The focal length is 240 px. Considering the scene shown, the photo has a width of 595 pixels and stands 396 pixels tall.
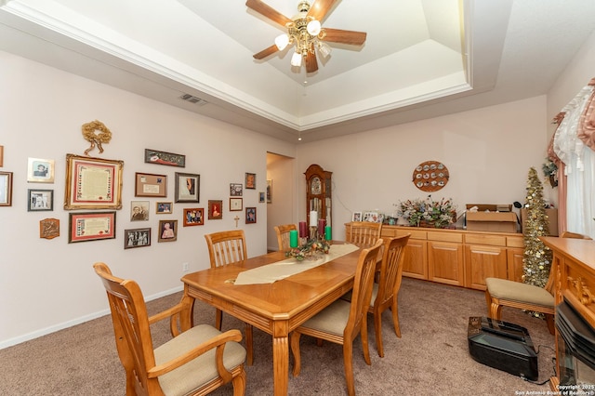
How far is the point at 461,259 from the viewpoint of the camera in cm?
341

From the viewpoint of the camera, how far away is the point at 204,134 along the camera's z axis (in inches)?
152

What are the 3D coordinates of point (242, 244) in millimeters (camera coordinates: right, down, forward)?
(-558, 474, 2393)

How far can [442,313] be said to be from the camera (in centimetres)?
266

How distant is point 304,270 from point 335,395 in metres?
0.81

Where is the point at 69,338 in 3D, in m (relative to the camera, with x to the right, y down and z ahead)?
(-2.19, 1.35, 2.27)

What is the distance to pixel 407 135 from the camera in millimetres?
4332

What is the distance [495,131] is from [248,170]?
4.09 meters

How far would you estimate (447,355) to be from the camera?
195 centimetres

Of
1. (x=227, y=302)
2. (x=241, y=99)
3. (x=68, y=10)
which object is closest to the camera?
(x=227, y=302)

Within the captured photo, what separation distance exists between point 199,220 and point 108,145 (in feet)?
4.99

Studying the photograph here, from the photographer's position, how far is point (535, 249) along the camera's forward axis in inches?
102

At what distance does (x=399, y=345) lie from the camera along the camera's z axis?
6.86ft

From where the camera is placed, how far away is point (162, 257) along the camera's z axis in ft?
10.9

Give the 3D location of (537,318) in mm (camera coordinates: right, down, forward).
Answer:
(2532, 1268, 2498)

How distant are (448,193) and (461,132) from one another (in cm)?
101

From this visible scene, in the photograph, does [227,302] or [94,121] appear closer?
[227,302]

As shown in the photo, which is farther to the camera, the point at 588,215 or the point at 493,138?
the point at 493,138

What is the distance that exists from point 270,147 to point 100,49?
3.15 m

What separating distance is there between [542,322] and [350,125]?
12.0 ft

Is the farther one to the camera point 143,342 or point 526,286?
point 526,286

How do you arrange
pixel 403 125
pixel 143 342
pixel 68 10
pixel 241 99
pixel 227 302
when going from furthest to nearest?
pixel 403 125 → pixel 241 99 → pixel 68 10 → pixel 227 302 → pixel 143 342

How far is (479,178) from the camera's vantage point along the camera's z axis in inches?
146
